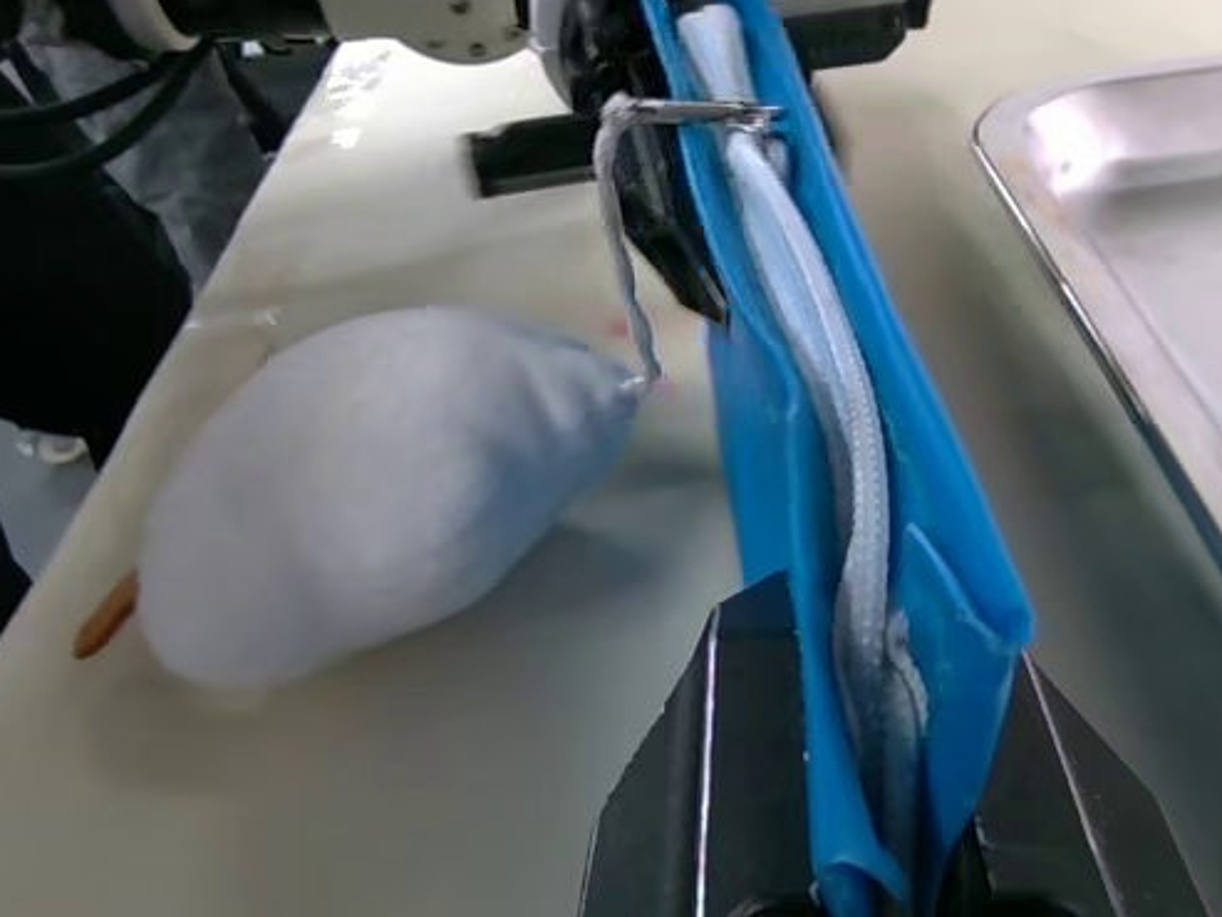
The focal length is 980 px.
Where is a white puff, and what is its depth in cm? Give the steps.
Location: (387, 467)
Opposite edges: (181, 672), (526, 327)
Apparent size = √((526 − 181)² + (672 − 327)²) = 488 px
True size ≈ 8.0 cm
Depth = focal length × true size / apparent size = 980 × 8.0 / 488 = 16.1 cm
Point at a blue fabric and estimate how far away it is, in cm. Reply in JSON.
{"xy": [955, 581], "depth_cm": 6.7}
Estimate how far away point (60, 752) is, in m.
0.171
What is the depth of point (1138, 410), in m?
0.171
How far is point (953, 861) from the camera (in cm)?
6.3
